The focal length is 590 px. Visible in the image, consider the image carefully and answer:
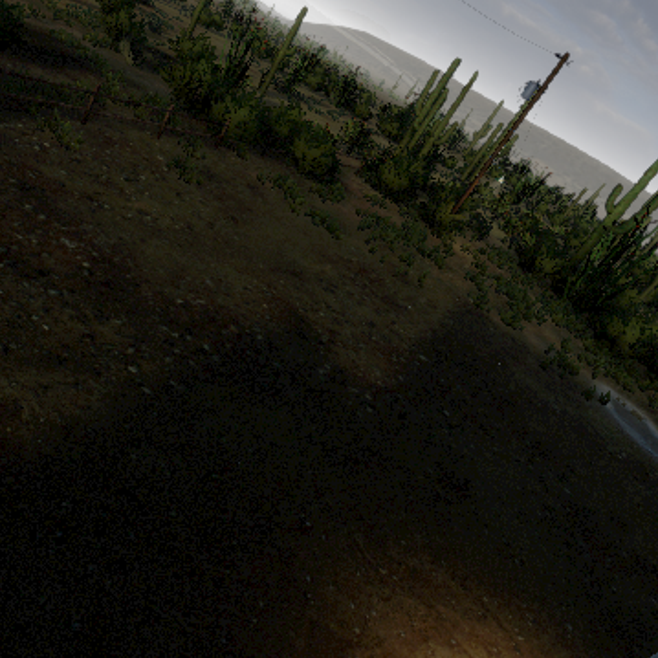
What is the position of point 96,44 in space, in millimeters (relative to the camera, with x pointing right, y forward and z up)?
(-9644, 22523, 11820)

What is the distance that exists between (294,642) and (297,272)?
8.49 metres

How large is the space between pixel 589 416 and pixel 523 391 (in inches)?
99.1

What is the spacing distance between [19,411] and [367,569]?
369cm

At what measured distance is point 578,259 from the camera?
2930cm

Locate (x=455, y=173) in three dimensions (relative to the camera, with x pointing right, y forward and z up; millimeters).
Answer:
(12880, 62413, 16520)

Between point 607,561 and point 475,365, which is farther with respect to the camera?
point 475,365

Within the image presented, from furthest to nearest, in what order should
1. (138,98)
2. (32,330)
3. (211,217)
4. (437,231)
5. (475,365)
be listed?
1. (437,231)
2. (138,98)
3. (475,365)
4. (211,217)
5. (32,330)

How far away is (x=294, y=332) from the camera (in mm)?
9802

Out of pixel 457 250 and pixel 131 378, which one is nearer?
pixel 131 378

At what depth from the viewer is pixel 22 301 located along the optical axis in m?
6.31

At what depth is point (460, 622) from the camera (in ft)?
20.8

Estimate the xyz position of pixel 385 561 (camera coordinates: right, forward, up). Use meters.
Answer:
(0.54, 6.37, -2.38)

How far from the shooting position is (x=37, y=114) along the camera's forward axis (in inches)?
443

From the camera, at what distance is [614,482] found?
12711 millimetres

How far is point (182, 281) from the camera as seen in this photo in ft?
29.5

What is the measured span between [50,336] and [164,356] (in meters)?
1.34

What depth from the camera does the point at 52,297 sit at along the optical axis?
668cm

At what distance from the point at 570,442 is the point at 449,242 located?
12258 millimetres

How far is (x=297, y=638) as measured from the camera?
4995mm

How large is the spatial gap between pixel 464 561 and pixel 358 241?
38.4 feet

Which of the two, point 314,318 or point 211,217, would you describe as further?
point 211,217

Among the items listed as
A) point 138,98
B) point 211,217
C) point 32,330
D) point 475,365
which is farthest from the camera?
point 138,98
